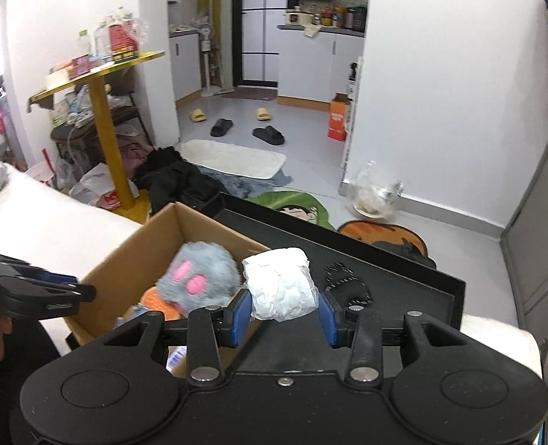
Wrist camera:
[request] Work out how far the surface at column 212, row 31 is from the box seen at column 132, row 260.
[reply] 2.899 m
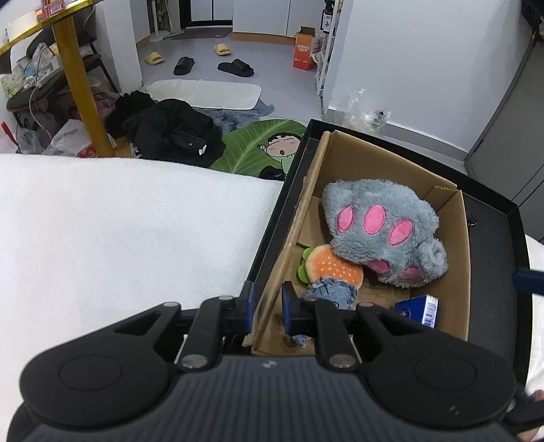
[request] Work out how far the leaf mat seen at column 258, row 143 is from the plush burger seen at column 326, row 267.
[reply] 0.884 m
